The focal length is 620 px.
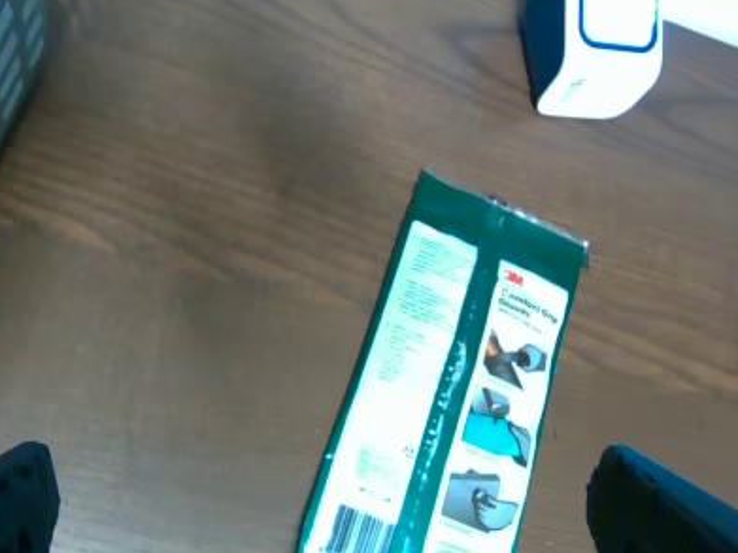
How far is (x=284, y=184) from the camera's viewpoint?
42.5 centimetres

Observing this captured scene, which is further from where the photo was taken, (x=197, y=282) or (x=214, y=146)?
(x=214, y=146)

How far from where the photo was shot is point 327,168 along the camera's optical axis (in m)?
0.440

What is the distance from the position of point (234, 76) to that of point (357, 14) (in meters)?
0.120

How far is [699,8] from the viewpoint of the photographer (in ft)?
1.927

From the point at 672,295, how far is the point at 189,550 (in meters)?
0.405

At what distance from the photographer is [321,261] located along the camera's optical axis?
0.419m

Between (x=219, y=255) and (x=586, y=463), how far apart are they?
291mm

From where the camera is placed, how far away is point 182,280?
1.263ft

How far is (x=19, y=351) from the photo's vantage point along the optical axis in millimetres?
343

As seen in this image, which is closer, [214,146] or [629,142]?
[214,146]

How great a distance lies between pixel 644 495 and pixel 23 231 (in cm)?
37.7

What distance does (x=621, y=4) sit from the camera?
473 millimetres

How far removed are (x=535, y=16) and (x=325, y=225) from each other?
0.265m

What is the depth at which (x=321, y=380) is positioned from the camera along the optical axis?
15.64 inches

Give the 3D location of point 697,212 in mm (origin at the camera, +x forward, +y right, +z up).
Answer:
(540, 277, 55)

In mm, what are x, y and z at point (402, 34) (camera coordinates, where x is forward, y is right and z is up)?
(494, 27, 196)

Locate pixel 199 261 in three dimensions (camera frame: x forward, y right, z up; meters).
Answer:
(0.392, -0.111, 0.010)

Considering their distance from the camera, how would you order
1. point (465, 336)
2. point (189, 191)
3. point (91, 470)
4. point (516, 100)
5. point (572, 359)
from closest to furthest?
point (91, 470) < point (189, 191) < point (465, 336) < point (572, 359) < point (516, 100)

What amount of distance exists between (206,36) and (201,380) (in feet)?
0.820

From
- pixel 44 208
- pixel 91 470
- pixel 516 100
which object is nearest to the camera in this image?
pixel 91 470

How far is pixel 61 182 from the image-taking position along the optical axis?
37.6 cm

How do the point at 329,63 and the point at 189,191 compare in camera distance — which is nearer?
the point at 189,191
